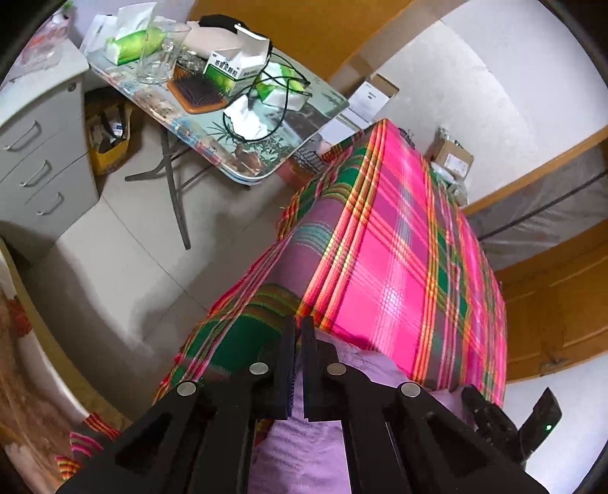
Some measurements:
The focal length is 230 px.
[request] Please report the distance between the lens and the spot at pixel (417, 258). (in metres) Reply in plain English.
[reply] In this image, the depth of the spot at pixel (417, 258) is roughly 0.259 metres.
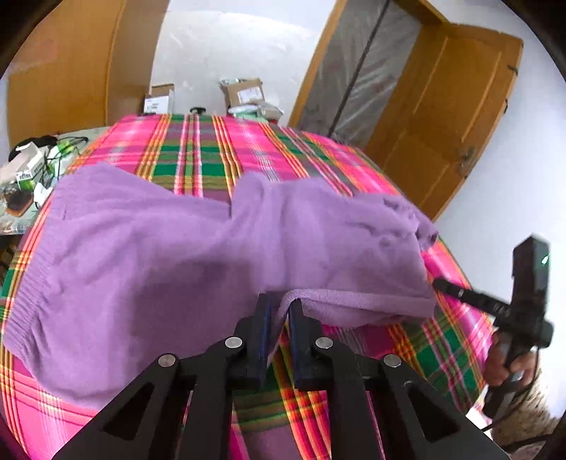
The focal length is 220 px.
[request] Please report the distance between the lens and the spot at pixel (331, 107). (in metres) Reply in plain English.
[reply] In this image, the depth of the spot at pixel (331, 107) is roughly 1.478 metres.
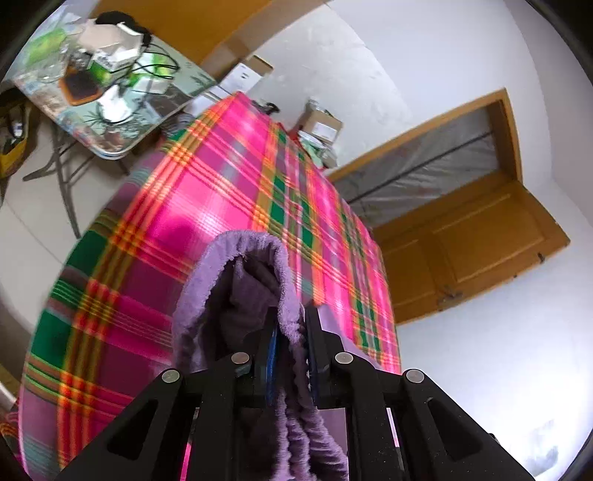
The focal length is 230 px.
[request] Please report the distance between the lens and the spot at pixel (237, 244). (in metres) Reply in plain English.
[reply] In this image, the depth of the spot at pixel (237, 244) is roughly 0.139 metres.
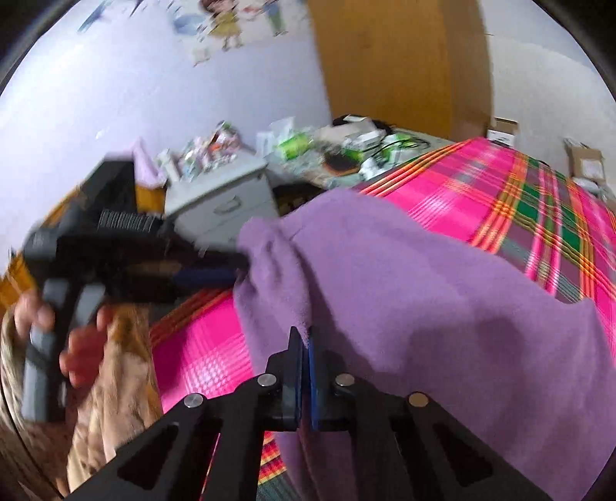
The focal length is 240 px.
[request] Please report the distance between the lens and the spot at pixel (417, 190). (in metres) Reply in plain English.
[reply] In this image, the depth of the spot at pixel (417, 190) is roughly 0.260 metres.
